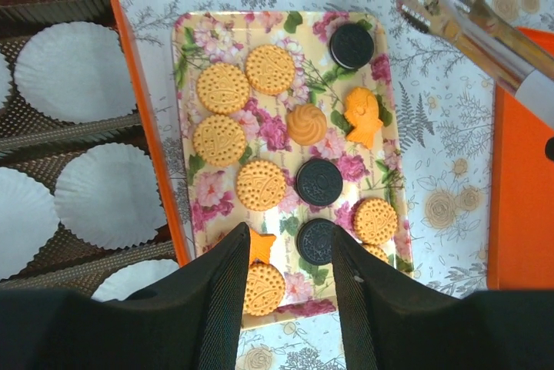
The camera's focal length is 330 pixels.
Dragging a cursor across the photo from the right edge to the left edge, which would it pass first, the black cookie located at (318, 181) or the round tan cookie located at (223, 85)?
The black cookie.
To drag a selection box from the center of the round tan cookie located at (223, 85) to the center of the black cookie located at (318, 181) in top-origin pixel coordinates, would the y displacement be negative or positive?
Positive.
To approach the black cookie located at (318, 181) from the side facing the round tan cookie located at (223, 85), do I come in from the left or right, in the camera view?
Left.
